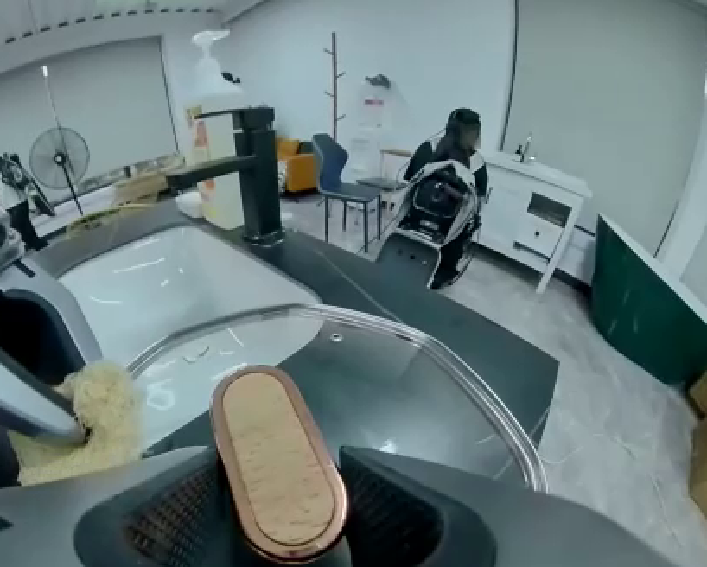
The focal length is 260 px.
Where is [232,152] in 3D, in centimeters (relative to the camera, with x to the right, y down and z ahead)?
(-16.5, -19.7, 34.1)

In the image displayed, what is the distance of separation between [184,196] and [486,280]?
1.93m

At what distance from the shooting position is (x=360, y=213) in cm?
269.3

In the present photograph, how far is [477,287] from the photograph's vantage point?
1.80m

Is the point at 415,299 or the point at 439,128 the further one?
the point at 439,128

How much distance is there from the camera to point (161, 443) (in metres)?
0.12

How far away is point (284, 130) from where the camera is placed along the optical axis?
10.970 ft

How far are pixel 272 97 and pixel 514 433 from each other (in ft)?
13.84

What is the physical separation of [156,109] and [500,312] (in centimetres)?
492.4

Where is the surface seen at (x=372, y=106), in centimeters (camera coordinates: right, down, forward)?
(25.5, -173.4, 244.0)

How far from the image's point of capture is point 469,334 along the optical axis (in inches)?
9.89

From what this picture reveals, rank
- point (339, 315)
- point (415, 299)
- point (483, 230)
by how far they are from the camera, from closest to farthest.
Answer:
point (339, 315) → point (415, 299) → point (483, 230)

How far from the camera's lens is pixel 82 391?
74 mm

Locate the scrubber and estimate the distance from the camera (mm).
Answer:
(99, 414), 76 mm

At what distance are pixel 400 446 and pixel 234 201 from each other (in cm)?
39.8

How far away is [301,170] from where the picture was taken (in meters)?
3.04

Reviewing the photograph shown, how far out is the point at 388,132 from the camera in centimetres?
258.6
